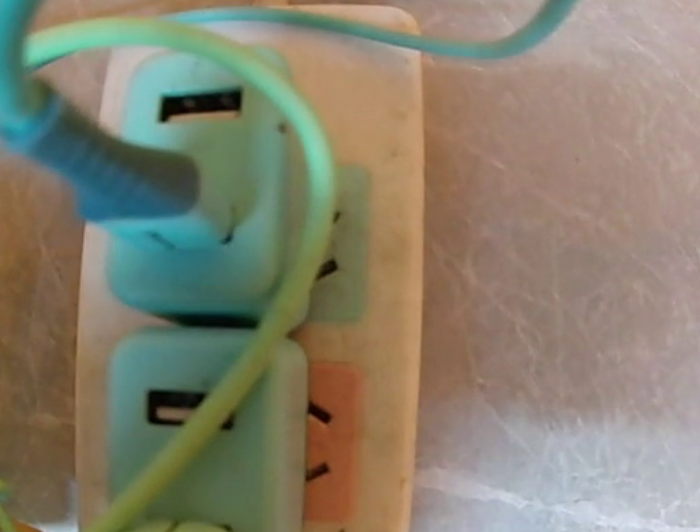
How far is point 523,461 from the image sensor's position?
0.145m

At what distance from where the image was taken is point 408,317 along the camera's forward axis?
0.119 metres

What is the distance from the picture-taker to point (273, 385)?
8.2 centimetres

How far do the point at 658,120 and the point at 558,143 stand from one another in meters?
0.039

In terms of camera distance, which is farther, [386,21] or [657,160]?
[657,160]

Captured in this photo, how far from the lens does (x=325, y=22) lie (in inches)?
5.09

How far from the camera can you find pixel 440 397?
0.484 feet

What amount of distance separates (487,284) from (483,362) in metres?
0.021

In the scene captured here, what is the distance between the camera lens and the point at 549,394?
0.147 m

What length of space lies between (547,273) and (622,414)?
1.81 inches

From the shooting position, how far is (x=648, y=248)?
152mm

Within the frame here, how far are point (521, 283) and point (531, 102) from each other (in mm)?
53

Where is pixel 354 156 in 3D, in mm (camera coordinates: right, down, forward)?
(1, -24, 124)

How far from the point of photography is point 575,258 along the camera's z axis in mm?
152

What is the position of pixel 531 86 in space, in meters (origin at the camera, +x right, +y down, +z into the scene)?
(0.054, -0.054, 0.158)

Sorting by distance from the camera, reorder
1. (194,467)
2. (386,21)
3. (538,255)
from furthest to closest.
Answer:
(538,255) → (386,21) → (194,467)

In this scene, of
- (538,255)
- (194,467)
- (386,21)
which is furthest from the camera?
(538,255)

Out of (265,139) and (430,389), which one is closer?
(265,139)

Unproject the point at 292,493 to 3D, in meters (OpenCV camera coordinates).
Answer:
(-0.009, 0.038, 0.091)

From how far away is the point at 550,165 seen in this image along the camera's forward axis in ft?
0.509

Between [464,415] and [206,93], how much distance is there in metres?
0.103

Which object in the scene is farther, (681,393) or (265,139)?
(681,393)

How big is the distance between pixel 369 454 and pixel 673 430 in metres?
0.099
